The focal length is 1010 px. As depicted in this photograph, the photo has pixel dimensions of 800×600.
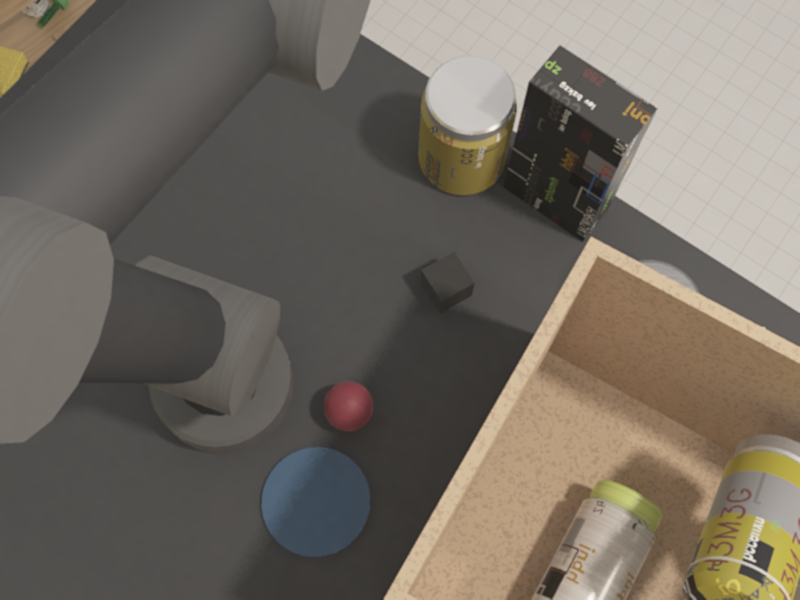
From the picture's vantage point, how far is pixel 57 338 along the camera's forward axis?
1.242ft

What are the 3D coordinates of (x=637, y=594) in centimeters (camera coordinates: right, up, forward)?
(18.5, -22.9, 78.8)

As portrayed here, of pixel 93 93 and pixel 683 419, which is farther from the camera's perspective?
pixel 683 419

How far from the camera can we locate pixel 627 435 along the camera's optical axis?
0.83 meters

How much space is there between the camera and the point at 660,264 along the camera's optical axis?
0.84m

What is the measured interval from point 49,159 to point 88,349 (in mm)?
79

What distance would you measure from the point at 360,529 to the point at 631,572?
0.690ft

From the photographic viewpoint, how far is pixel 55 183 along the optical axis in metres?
0.38

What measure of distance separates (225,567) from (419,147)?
38.8 cm

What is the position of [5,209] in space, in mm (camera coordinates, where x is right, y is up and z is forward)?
(-140, 32, 359)

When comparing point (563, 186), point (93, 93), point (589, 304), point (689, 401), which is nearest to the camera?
point (93, 93)

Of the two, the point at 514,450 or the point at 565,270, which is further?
the point at 565,270

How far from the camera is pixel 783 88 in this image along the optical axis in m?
1.97

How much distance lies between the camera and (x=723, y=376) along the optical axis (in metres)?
0.70

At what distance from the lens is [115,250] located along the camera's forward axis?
88.3 cm

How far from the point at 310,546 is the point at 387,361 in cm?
16.4

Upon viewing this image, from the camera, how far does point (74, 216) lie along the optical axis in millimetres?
386
